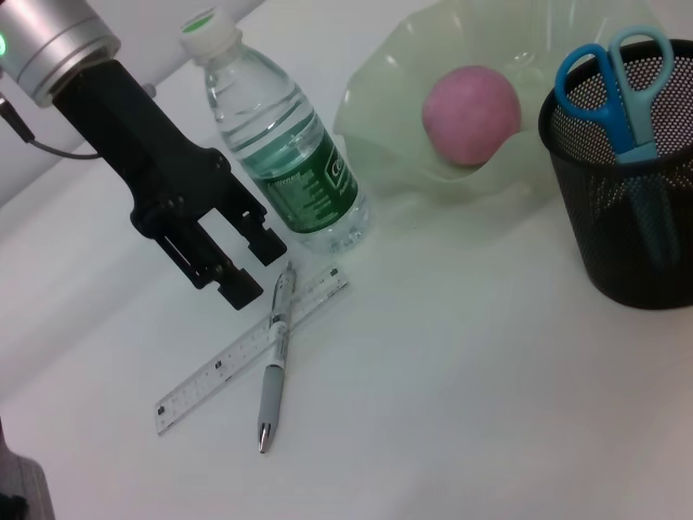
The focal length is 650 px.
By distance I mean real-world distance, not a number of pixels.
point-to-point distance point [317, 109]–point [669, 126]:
359 millimetres.
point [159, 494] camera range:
398 millimetres.
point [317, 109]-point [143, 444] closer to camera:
Point [143, 444].
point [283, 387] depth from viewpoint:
410 millimetres.
